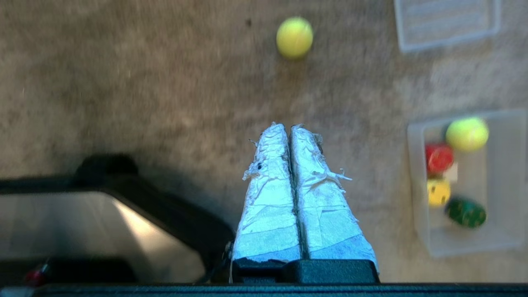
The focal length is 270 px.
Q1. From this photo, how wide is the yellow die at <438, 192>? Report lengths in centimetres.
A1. 4.9

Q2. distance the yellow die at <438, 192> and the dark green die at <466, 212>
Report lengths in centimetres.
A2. 7.6

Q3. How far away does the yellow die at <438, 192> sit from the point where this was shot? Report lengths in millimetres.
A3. 534

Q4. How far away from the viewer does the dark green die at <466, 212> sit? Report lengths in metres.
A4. 0.542

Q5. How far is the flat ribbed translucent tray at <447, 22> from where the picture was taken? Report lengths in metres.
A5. 0.510

